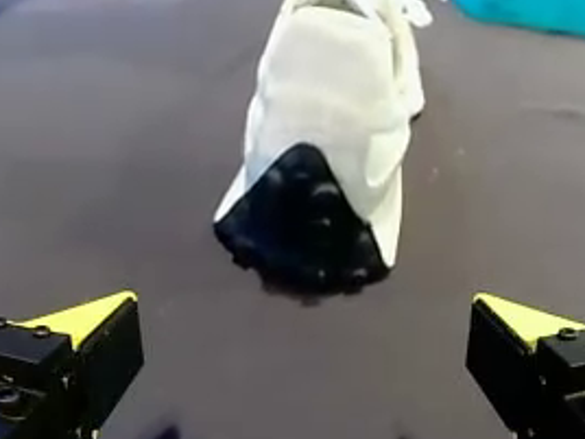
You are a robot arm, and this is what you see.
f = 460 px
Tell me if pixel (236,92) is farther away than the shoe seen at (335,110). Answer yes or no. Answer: Yes.
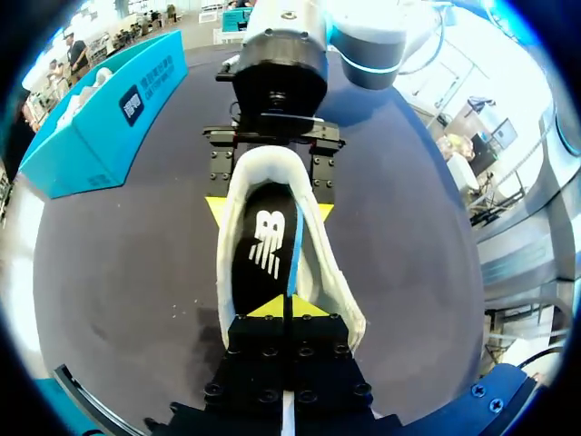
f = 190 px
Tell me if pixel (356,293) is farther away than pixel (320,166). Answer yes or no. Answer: Yes.
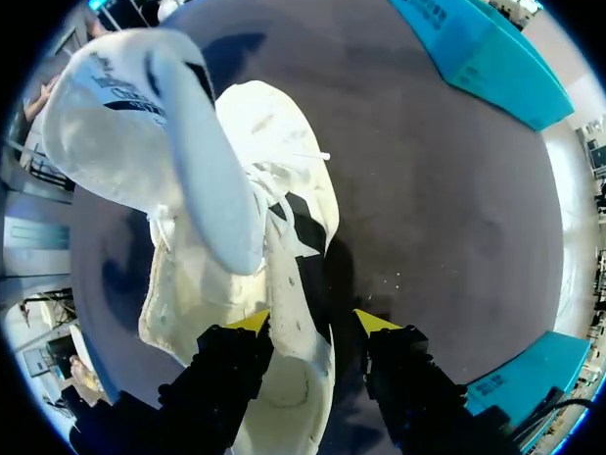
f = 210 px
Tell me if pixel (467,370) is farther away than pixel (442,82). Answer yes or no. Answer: No.
